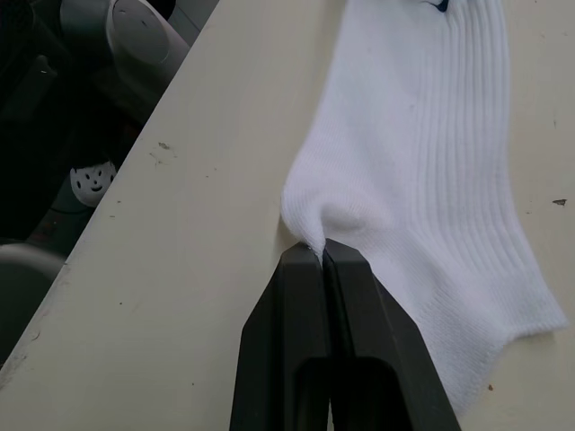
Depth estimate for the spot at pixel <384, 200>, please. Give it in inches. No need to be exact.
The depth is 4 inches.
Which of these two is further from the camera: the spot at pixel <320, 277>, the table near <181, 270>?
It's the table near <181, 270>.
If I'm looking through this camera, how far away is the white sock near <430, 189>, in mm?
I'd estimate 118 millimeters.
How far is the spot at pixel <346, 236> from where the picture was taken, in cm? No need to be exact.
The depth is 10 centimeters.
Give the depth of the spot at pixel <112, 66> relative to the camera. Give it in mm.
It's about 303 millimeters away.
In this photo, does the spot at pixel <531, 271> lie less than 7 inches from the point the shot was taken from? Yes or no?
Yes
